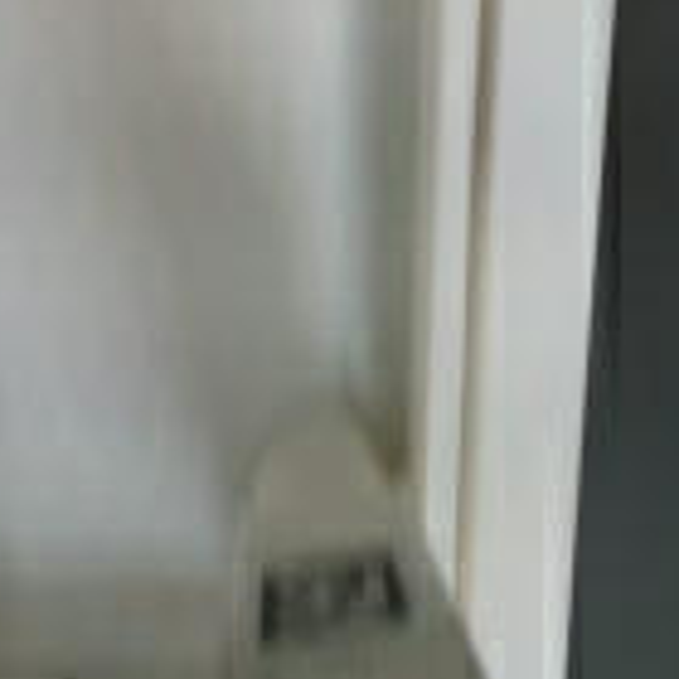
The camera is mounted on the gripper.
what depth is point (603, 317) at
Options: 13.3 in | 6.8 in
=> 6.8 in
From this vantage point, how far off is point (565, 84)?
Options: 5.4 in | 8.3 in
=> 5.4 in
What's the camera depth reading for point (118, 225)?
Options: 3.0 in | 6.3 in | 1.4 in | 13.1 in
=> 6.3 in
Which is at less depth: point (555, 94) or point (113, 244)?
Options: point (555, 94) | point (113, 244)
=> point (555, 94)
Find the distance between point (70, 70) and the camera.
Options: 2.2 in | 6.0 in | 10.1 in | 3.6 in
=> 6.0 in
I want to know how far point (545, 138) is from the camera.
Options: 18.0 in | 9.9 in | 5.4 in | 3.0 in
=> 5.4 in
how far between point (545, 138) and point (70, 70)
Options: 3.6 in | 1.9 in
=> 3.6 in
